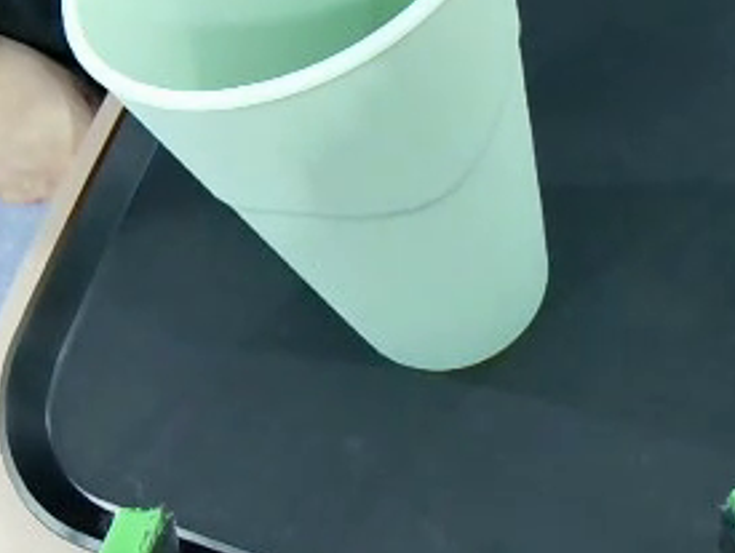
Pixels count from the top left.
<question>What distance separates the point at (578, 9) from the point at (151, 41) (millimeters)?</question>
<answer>197 mm</answer>
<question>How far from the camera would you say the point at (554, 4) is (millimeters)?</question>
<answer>343 mm</answer>
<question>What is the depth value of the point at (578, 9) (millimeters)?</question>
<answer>339 mm</answer>
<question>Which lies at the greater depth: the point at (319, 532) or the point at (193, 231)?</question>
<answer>the point at (193, 231)</answer>
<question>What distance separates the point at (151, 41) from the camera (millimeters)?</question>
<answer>191 mm</answer>
